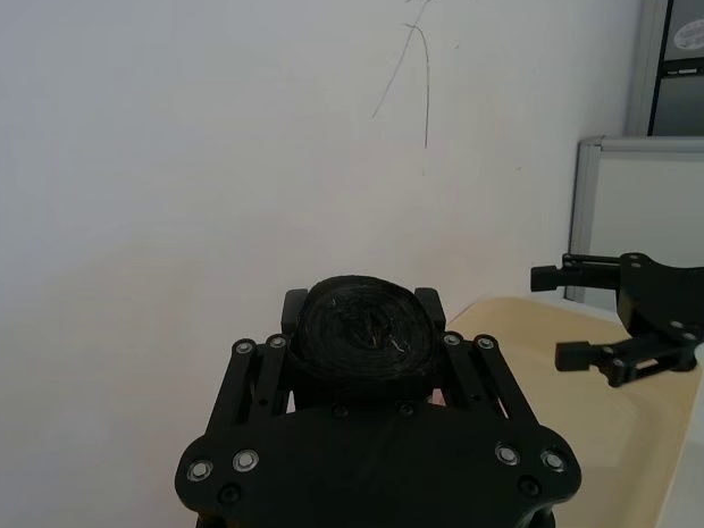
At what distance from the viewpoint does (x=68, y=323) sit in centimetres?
24.6

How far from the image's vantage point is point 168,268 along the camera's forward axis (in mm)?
282

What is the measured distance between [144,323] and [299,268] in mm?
126

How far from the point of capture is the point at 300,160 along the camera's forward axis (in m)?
0.338

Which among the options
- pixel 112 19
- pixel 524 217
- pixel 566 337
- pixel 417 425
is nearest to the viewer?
pixel 417 425

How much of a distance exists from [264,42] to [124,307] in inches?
7.47

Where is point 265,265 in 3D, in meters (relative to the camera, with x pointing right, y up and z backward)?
(-0.065, -0.001, -0.337)

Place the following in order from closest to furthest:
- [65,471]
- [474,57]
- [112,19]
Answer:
[112,19]
[65,471]
[474,57]

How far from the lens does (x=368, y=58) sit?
1.191 ft

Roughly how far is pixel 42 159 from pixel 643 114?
1.076 m

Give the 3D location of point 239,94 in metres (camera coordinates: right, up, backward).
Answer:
(-0.073, 0.109, -0.289)

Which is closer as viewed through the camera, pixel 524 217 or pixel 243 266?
pixel 243 266

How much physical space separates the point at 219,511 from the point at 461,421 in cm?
5.8

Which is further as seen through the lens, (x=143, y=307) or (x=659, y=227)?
(x=659, y=227)

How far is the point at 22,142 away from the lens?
214mm

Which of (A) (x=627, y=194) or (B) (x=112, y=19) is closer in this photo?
(B) (x=112, y=19)

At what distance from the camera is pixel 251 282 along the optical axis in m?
0.331

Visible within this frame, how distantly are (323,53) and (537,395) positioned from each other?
17.66 inches

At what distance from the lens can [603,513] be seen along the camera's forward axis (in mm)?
394

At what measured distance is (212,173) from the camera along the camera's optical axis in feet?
0.947

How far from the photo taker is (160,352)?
0.951ft

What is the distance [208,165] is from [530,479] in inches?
10.04

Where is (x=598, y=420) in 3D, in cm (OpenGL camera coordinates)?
(27.3, -17.3, -48.8)
